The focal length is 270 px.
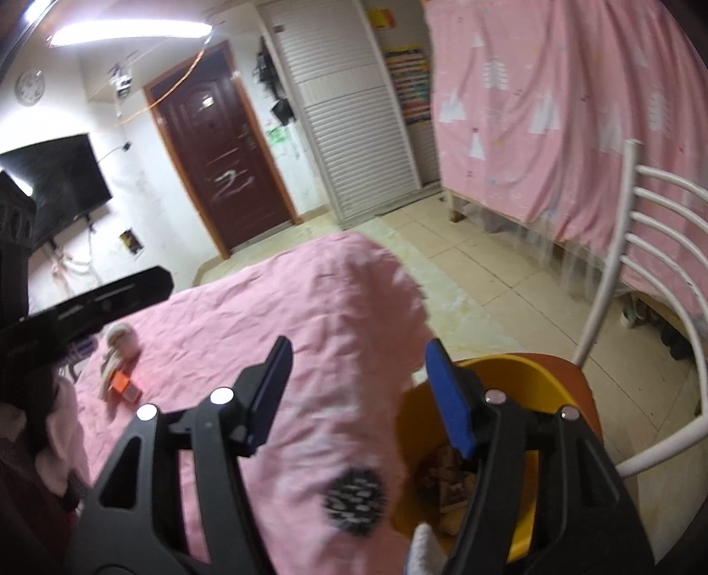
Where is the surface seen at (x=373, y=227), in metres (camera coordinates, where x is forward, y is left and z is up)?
(2.089, -0.111, 0.396)

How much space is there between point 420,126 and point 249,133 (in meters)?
1.529

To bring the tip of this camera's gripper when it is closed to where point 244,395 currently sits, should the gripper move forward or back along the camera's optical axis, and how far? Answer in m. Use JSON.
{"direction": "back", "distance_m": 0.054}

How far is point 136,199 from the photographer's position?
64.50 inches

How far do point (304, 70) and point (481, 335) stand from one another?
1.977 meters

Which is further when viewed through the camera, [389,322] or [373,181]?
[373,181]

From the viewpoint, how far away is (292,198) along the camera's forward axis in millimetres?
2560

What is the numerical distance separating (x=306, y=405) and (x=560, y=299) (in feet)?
4.157

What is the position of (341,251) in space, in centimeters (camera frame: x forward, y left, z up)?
(32.9, 2.1, 3.2)

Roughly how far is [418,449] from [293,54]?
7.172 ft

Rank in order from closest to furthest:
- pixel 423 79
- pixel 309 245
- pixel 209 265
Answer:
pixel 309 245 < pixel 423 79 < pixel 209 265

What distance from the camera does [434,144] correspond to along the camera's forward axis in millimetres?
2090

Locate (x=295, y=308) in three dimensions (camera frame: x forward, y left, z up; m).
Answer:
(0.256, 0.060, -0.029)

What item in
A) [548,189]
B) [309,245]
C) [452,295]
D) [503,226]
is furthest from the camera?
[503,226]

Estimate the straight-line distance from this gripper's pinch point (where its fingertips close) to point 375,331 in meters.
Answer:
0.128

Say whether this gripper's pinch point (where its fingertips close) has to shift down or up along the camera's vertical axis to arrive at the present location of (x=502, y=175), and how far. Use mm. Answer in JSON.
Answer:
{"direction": "up", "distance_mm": 543}

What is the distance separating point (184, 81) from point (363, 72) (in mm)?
1686

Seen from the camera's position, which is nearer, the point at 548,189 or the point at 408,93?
the point at 548,189

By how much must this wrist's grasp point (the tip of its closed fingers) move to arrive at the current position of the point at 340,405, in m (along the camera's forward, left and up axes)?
(0.042, 0.013, -0.050)

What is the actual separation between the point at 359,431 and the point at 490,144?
140.0cm

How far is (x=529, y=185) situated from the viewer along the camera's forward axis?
39.73 inches

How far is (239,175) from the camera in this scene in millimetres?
2293

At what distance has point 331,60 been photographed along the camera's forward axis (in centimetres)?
148.9

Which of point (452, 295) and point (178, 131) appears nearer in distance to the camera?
point (452, 295)

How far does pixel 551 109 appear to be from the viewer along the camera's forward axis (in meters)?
0.733

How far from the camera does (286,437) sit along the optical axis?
15.2cm

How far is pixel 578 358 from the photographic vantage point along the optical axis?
0.404 metres
